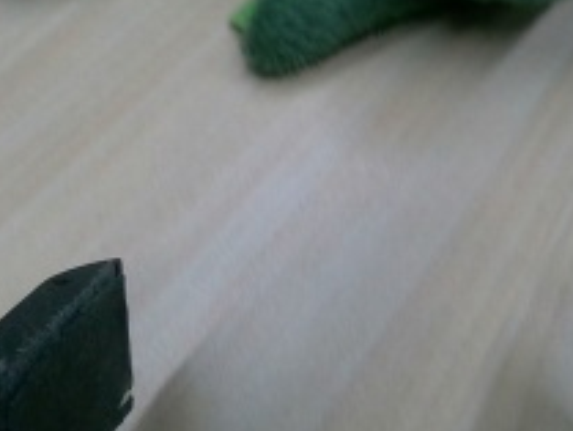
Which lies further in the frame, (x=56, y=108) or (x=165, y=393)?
(x=56, y=108)

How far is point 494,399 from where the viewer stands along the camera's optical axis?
0.347 feet

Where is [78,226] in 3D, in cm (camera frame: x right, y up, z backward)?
(-4.5, -0.3, -13.2)

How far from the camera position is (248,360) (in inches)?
4.44

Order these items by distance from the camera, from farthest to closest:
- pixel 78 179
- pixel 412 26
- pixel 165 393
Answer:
pixel 412 26 → pixel 78 179 → pixel 165 393

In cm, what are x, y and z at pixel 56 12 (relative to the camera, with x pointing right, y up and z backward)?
(-6.4, 5.6, -17.1)

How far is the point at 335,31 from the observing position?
0.485ft

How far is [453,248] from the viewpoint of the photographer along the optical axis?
123 mm

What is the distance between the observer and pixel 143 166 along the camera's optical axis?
0.14 meters

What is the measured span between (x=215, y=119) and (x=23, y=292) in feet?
0.19

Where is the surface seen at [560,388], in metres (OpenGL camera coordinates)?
(0.051, -0.032, -0.106)

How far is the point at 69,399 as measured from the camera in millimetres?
69

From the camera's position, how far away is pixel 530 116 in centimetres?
14.1

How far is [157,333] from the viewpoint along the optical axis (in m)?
0.12

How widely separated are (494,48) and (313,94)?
49 millimetres

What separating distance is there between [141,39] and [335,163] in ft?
0.22

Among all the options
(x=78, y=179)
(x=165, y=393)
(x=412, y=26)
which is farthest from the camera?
(x=412, y=26)

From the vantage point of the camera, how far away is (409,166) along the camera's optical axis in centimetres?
13.5

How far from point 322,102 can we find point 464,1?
53 mm

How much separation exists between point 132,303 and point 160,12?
0.09 metres

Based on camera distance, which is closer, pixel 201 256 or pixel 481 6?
pixel 201 256

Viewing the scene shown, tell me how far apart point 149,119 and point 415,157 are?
64 mm
